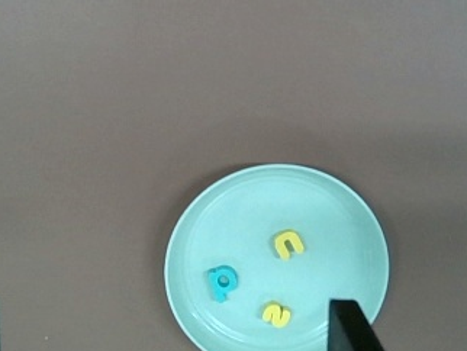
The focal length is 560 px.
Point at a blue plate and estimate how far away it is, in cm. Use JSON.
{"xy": [225, 271], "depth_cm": 50.8}
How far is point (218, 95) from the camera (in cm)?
49.5
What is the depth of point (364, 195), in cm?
50.8
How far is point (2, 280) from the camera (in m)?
0.521
